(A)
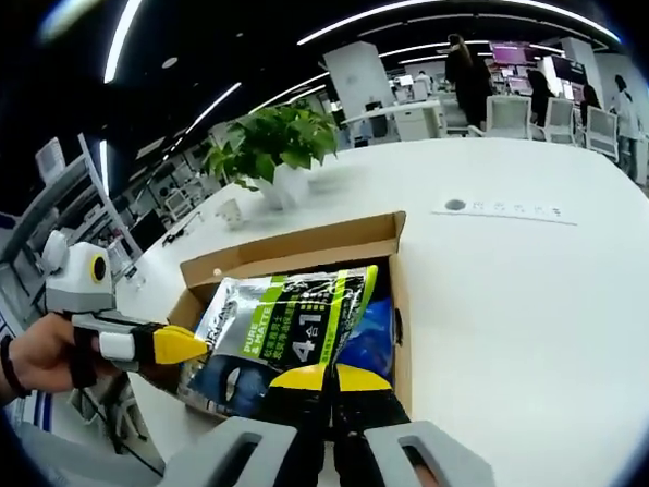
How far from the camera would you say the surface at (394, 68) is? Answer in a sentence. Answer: From the look of it, the surface at (394, 68) is 447.6cm from the camera.
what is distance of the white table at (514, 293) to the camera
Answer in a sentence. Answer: In camera coordinates, the white table at (514, 293) has a depth of 19.6cm.
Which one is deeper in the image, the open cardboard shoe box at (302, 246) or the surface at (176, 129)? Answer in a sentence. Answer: Checking the surface at (176, 129) against the open cardboard shoe box at (302, 246), the farther from the camera turns out to be the surface at (176, 129).
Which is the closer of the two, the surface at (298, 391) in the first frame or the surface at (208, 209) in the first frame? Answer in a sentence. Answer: Comparing the surface at (298, 391) in the first frame with the surface at (208, 209) in the first frame, the nearer to the camera is the surface at (298, 391) in the first frame.
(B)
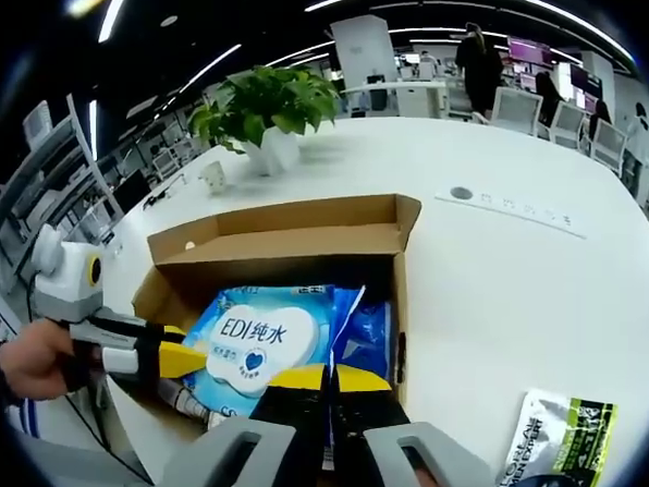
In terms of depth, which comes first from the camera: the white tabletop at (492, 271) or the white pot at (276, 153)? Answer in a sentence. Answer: For the white tabletop at (492, 271) versus the white pot at (276, 153), closer to the camera is the white tabletop.
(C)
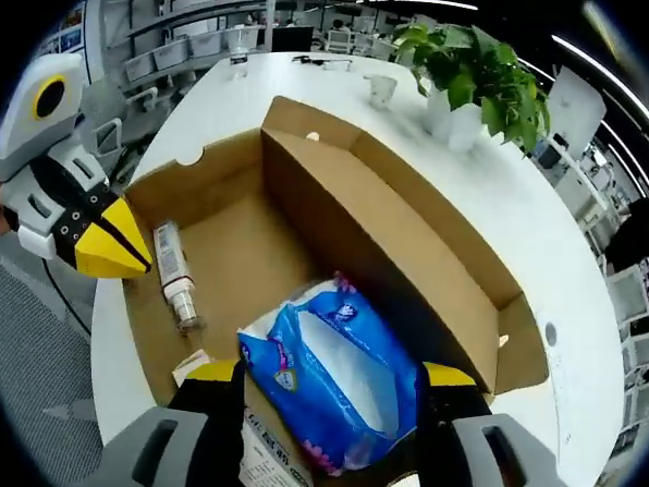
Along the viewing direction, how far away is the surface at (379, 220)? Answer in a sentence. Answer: The camera sees the surface at (379, 220) at a depth of 17.1cm.
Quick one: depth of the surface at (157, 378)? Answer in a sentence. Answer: The depth of the surface at (157, 378) is 8.4cm.
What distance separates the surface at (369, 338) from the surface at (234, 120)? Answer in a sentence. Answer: The Euclidean distance from the surface at (369, 338) to the surface at (234, 120) measures 45.7cm.
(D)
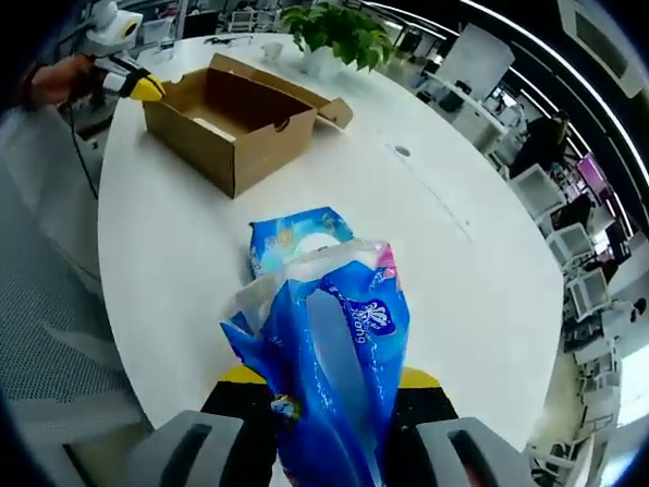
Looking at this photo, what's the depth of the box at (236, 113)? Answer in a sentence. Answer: The distance between the lens and the box at (236, 113) is 37.6cm.
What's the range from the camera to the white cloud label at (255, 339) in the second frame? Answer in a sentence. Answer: The white cloud label at (255, 339) in the second frame sits 14.4cm from the camera.
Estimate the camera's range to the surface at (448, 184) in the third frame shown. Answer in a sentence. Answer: The estimated depth of the surface at (448, 184) in the third frame shown from the camera is 34.3cm.
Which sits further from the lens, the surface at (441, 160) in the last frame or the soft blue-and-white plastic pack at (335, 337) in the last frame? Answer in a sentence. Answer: Out of the soft blue-and-white plastic pack at (335, 337) in the last frame and the surface at (441, 160) in the last frame, the one further from the camera is the surface at (441, 160) in the last frame.
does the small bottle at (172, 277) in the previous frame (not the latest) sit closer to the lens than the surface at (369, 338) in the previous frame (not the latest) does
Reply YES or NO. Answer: NO
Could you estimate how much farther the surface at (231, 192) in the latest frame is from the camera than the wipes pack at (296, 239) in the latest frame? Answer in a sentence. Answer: The camera's distance to the surface at (231, 192) in the latest frame is greater than its distance to the wipes pack at (296, 239) in the latest frame by 3.9cm.
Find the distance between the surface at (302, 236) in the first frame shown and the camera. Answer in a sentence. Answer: The range from the camera to the surface at (302, 236) in the first frame shown is 39.1cm.
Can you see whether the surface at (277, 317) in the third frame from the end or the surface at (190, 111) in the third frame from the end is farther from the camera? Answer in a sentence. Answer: Between the surface at (277, 317) in the third frame from the end and the surface at (190, 111) in the third frame from the end, the object deeper in the scene is the surface at (190, 111) in the third frame from the end.
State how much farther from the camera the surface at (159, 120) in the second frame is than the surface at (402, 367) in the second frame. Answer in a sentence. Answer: The additional distance from the camera to the surface at (159, 120) in the second frame, beyond the surface at (402, 367) in the second frame, is 402.0cm.
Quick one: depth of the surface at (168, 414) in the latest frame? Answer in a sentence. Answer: The surface at (168, 414) in the latest frame sits 13.2cm from the camera.
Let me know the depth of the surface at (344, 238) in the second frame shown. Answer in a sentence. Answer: The depth of the surface at (344, 238) in the second frame shown is 22.6cm.
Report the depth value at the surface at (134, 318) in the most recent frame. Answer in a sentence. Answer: The z-distance from the camera to the surface at (134, 318) in the most recent frame is 16.8cm.
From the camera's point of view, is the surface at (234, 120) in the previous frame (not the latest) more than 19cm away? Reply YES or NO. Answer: YES
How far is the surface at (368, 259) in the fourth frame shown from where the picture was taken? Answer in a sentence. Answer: The camera sees the surface at (368, 259) in the fourth frame shown at a depth of 9.5cm.
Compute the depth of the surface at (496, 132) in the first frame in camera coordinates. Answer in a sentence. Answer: The depth at the surface at (496, 132) in the first frame is 131.1cm.
